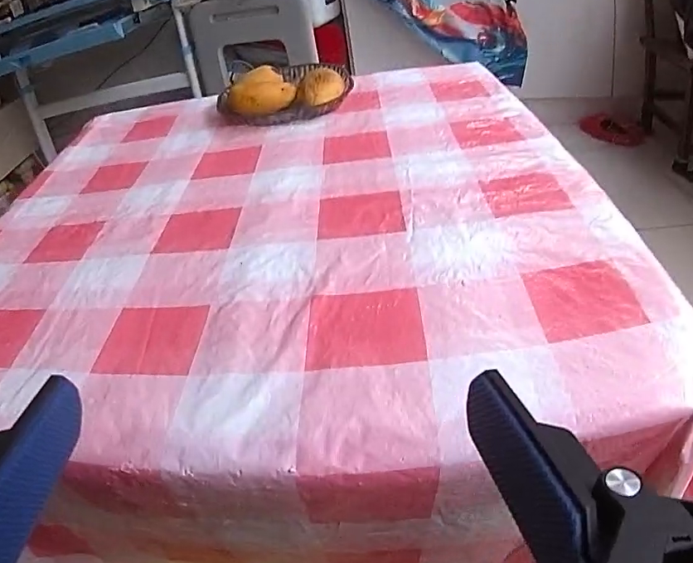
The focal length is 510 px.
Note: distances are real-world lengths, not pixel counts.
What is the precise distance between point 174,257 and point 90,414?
13.1cm

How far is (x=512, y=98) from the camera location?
0.465 meters

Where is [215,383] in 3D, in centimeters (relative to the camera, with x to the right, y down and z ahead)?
(-6.0, 4.8, 22.7)

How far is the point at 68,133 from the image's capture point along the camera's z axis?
5.165 feet

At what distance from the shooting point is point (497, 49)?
1.185 meters

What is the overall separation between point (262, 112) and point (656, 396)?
0.425 metres

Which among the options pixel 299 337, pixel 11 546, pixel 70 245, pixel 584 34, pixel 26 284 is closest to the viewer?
pixel 11 546

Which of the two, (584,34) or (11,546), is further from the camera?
(584,34)

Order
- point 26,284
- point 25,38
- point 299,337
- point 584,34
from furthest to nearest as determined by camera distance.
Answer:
point 584,34
point 25,38
point 26,284
point 299,337

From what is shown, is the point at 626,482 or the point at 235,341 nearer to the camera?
the point at 626,482

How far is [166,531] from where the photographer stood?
0.237 metres

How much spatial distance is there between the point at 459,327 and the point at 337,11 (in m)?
1.202

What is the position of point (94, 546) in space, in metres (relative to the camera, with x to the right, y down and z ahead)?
(-0.169, 0.192, 0.294)

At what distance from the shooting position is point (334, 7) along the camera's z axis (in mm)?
1186

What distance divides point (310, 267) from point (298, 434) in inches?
4.56

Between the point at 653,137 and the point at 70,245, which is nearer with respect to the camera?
the point at 70,245

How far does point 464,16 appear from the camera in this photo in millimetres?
1148

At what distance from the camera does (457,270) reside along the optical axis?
273mm

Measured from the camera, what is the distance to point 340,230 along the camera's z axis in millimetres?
320

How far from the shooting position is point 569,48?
1242mm

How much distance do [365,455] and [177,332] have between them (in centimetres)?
12.6

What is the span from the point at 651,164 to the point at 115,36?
137.0 centimetres

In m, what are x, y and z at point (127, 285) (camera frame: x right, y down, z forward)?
(-0.135, 0.004, 0.295)
